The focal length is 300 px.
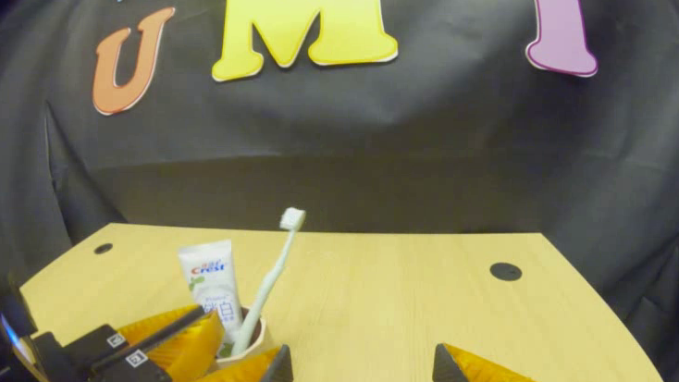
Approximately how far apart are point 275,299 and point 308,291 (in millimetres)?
50

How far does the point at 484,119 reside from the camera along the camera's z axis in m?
0.441

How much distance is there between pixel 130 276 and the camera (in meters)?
0.426

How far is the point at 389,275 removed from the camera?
430mm

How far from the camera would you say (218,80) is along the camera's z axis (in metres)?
0.518

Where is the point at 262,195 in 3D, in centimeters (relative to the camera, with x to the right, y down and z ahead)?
(-15.3, 0.8, 57.8)

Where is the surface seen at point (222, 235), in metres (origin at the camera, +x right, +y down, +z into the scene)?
(-0.250, 0.101, 0.593)

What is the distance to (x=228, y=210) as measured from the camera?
0.605m

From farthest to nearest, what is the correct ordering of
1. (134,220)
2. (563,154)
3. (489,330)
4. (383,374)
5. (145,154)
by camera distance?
(134,220) > (145,154) > (563,154) > (489,330) > (383,374)

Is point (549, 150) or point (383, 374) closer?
point (383, 374)

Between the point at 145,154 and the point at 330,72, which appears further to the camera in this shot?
the point at 145,154

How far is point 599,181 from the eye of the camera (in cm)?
41.4

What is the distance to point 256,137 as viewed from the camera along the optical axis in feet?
1.756

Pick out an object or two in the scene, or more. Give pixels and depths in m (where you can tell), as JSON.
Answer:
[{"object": "light wooden table", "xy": [374, 316], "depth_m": 0.337}, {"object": "toothpaste", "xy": [209, 279], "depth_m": 0.229}, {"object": "cup", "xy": [242, 353]}]

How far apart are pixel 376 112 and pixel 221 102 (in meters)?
0.300

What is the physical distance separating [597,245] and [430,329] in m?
0.474

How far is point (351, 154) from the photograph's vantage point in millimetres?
514

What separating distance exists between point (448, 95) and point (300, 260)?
0.396 m
